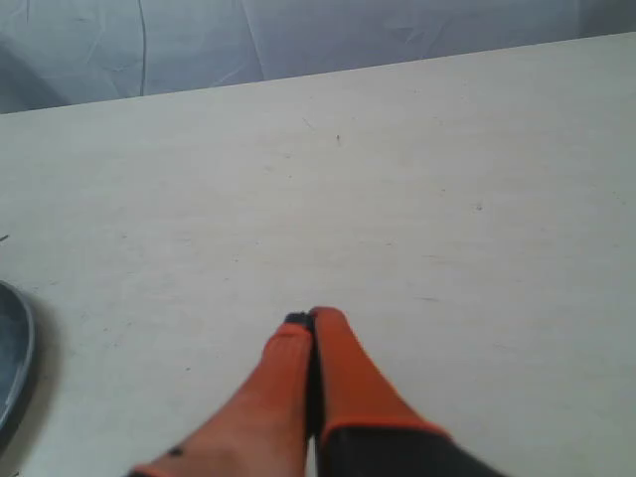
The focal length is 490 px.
[request] how far away is point column 338, row 164 from the camera in this shot
(A) 472 mm (B) 227 mm
[reply] (A)
[request] Along the viewing direction, how far away is point column 43, row 244?
(A) 1573 mm (B) 692 mm (C) 459 mm (D) 1044 mm
[reply] (C)
[request] How far does point column 243, row 76 lie from the point of view of this shot?
(A) 415 mm (B) 813 mm
[reply] (B)
